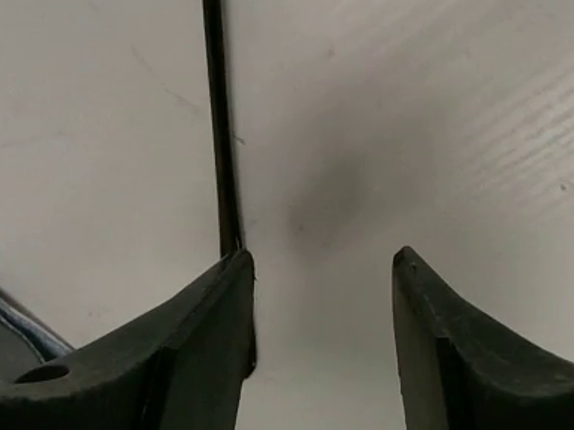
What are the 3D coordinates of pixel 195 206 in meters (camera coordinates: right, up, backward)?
(-0.028, 0.003, -0.188)

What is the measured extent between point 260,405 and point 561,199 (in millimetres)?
131

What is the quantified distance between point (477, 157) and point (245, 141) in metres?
0.067

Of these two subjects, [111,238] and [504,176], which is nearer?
[504,176]

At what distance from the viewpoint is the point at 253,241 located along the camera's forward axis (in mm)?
191

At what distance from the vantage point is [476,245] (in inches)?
7.03

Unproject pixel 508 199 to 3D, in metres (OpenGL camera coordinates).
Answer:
(0.066, 0.005, -0.170)

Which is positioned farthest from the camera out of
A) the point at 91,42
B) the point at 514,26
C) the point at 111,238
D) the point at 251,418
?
the point at 251,418

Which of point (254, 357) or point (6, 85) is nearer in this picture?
point (6, 85)

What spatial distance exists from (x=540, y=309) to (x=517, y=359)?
11.9 cm

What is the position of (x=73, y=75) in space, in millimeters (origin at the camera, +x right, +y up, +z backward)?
(-61, 40, -174)

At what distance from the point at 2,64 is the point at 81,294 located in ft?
0.264

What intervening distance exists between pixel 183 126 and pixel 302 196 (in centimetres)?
4.1

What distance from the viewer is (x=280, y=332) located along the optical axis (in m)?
0.207

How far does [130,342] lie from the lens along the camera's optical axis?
0.301 ft

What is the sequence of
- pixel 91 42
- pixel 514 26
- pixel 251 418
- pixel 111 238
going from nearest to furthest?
pixel 514 26, pixel 91 42, pixel 111 238, pixel 251 418

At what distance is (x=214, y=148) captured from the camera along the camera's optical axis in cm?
17.6

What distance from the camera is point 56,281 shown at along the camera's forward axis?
0.692 feet

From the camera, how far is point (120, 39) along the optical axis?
166 mm

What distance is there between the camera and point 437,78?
0.513 feet

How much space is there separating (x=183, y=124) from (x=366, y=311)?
0.277 ft

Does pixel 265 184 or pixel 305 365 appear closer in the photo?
pixel 265 184

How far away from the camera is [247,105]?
0.555ft
